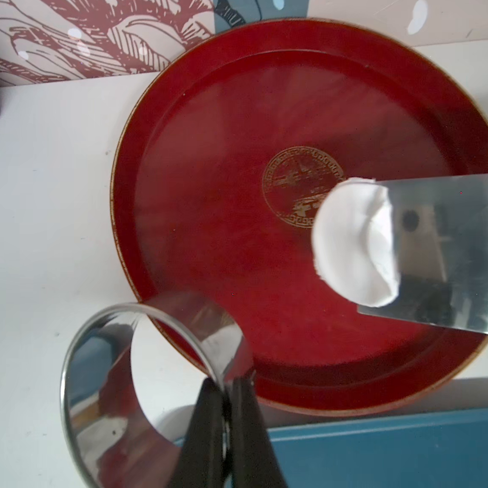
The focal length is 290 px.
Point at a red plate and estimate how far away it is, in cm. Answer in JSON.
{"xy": [292, 106], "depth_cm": 26.6}
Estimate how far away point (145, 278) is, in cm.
21.0
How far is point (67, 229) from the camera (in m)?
0.232
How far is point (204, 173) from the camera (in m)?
0.245
